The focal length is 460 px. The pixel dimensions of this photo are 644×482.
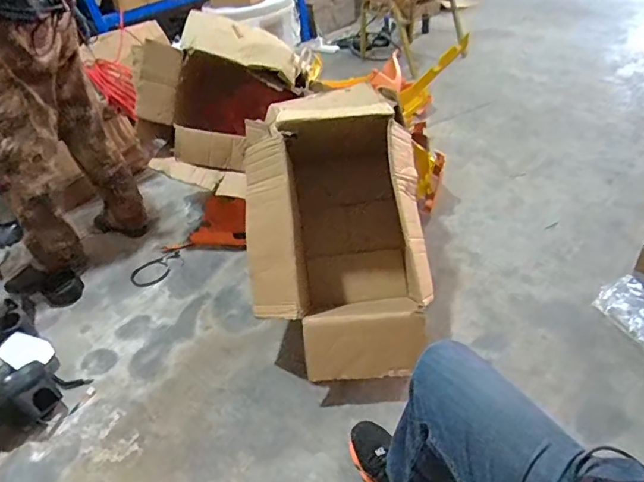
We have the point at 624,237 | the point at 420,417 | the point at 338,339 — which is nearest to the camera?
the point at 420,417

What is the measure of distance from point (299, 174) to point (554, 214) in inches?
34.07

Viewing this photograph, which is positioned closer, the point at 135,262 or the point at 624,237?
the point at 624,237

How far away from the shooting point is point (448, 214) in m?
1.552

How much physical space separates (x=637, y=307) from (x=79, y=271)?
1722 mm

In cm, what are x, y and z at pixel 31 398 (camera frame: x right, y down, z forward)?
(-72.2, 39.3, 114.1)

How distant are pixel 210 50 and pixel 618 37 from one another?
1.945 metres

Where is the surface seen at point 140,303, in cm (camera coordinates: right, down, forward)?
(-59.5, 20.3, 149.8)

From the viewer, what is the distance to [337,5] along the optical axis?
2478 mm

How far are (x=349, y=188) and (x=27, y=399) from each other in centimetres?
97.6

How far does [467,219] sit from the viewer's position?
5.096ft

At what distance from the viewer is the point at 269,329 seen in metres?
1.380

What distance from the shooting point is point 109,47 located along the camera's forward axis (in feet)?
7.332

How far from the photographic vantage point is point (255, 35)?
1.372 meters

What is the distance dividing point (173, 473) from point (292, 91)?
42.04 inches

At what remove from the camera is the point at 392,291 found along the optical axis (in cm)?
136.5

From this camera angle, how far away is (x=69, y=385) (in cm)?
127.0

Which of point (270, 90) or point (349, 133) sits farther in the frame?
point (270, 90)

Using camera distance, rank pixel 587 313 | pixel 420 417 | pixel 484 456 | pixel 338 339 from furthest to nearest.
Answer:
pixel 587 313 > pixel 338 339 > pixel 420 417 > pixel 484 456

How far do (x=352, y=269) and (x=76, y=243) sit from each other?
0.974m

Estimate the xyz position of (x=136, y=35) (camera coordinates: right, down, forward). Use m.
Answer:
(-0.924, -1.026, 2.281)

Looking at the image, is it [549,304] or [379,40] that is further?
[379,40]

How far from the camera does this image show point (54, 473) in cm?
108.7
